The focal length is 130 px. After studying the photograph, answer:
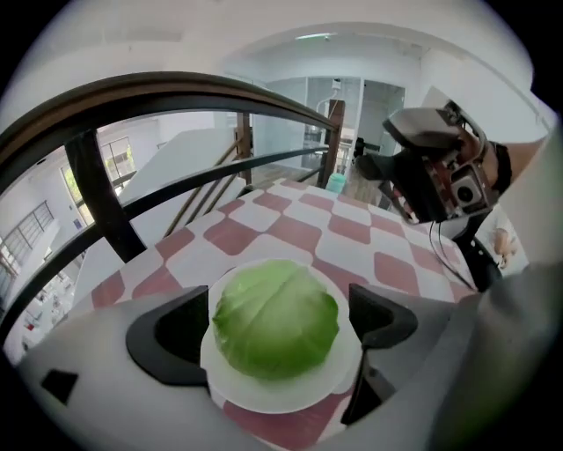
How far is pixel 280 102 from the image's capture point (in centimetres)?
40.5

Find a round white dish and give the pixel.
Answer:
(274, 393)

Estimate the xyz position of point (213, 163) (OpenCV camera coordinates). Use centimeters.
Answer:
(-100.3, -90.8, 173.7)

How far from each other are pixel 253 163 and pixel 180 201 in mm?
1570

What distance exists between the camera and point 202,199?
68.34 inches

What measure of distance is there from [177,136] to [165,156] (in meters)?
0.288

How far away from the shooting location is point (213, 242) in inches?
10.03

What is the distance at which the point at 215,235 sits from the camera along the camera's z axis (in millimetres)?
270

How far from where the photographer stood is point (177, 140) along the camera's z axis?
1.203 m

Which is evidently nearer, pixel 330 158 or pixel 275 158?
pixel 275 158

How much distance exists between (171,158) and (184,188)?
1.538 meters

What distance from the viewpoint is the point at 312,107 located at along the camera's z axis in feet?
9.195

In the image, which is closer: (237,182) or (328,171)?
(328,171)

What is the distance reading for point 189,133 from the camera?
1294 mm

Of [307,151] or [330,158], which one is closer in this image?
[307,151]

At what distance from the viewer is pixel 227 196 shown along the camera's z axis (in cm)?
216.6

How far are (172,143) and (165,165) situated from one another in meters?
0.280

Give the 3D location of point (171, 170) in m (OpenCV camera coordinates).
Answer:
(-1.331, -0.663, 1.284)
